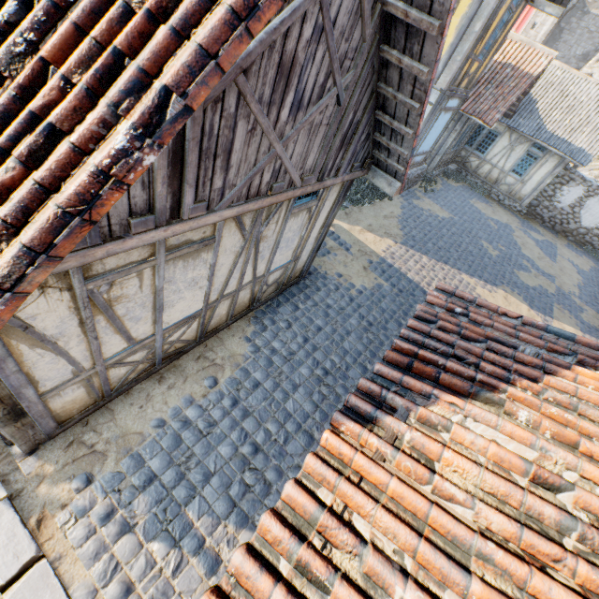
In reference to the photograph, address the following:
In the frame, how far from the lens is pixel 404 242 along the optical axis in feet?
35.0

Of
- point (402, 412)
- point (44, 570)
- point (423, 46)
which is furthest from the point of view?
point (44, 570)

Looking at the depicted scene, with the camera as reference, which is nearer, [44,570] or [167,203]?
[167,203]

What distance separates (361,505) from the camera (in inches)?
61.5

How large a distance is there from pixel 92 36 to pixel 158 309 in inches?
110

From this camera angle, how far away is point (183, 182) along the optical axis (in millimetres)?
2424

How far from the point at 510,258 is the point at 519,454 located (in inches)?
546

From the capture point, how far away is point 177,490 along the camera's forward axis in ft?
12.9

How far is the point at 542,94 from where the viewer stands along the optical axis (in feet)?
53.2

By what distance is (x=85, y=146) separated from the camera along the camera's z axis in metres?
1.30

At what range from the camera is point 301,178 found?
149 inches

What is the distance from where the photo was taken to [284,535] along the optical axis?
142 centimetres

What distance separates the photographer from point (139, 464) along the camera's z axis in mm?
3988

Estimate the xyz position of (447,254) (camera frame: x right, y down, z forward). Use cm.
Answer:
(558, -171, 1127)

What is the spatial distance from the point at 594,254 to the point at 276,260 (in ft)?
70.4

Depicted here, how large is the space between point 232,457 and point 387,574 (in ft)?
11.7

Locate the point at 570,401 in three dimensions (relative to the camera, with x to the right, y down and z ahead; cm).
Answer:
(199, 75, 220)

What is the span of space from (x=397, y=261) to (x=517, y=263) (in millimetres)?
7099

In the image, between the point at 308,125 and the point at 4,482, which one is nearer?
the point at 308,125

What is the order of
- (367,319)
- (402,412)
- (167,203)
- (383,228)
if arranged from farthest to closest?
(383,228), (367,319), (167,203), (402,412)

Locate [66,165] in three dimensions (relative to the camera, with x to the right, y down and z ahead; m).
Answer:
(-1.01, -0.58, 1.30)

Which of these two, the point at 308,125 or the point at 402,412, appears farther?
the point at 308,125

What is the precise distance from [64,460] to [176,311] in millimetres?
2270
